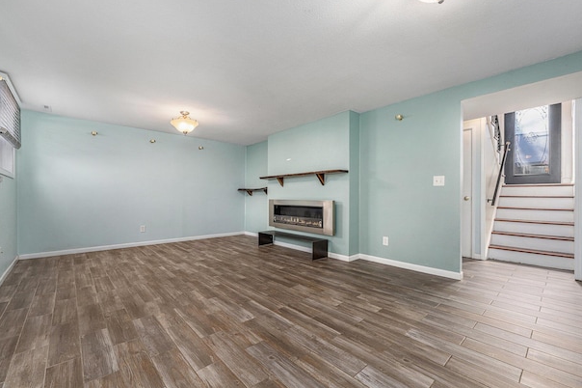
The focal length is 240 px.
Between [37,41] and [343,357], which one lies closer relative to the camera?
[343,357]

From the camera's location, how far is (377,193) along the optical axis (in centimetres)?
387

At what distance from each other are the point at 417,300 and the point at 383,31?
8.26 ft

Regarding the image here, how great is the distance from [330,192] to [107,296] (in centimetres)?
330

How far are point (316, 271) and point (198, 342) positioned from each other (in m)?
1.91

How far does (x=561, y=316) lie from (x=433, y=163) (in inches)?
76.6

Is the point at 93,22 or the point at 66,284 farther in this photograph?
the point at 66,284

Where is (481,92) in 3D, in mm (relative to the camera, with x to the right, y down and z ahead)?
(2257, -1206, 2848)

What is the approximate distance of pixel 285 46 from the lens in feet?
7.37

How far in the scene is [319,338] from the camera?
1772 millimetres

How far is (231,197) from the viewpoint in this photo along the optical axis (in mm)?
6472

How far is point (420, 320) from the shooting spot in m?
2.02

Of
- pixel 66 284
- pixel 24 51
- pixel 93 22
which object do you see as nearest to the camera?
pixel 93 22

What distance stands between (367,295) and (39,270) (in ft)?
14.5

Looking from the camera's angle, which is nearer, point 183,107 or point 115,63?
point 115,63

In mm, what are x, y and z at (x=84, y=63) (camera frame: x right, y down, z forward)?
(-2169, -1370, 2519)

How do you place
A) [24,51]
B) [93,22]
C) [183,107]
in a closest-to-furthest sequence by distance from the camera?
[93,22] < [24,51] < [183,107]

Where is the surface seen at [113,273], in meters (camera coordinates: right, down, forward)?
(-2.42, 1.08, 3.26)

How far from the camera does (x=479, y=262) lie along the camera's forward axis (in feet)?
12.6

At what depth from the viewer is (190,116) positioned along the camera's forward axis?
13.9ft

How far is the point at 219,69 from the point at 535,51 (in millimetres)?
3141

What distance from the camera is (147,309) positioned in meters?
2.24

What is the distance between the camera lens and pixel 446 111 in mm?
3160
